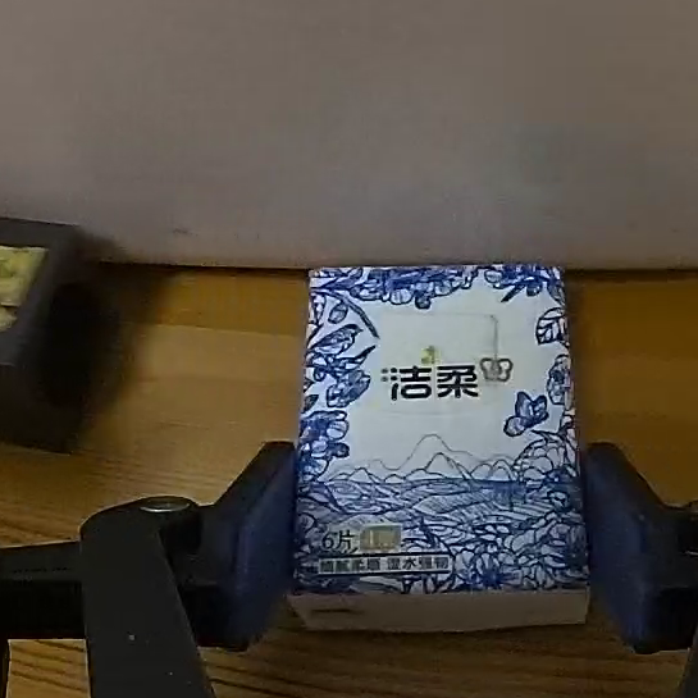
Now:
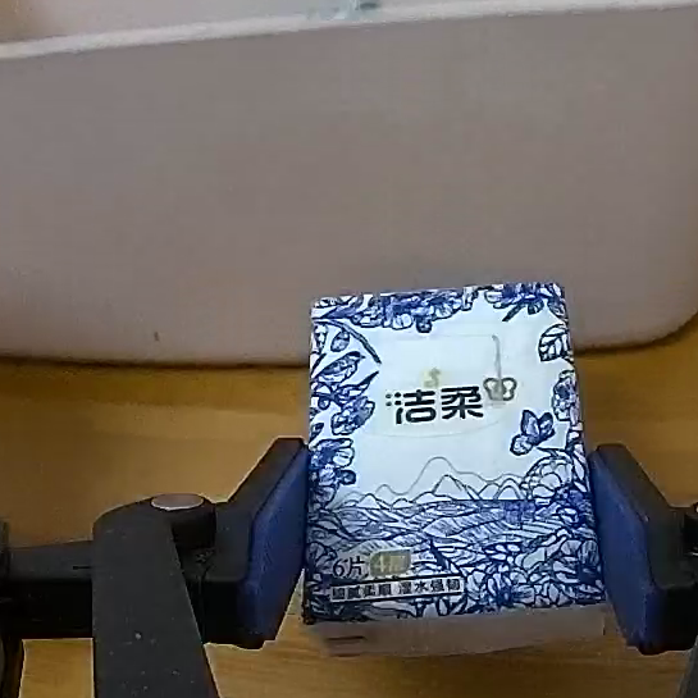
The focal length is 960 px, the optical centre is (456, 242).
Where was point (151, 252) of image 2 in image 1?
[176, 109]
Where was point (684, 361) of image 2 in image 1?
out of view
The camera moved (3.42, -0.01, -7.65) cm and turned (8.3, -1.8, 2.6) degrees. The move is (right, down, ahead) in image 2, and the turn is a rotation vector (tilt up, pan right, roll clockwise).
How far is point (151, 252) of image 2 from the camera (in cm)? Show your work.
In image 1: (176, 109)
Lens distortion: too large to triangulate
Depth by eye ≈ 22.9 cm
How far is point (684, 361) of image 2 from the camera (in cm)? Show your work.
In image 1: out of view, so can't triangulate
Depth by eye ≈ 26.9 cm
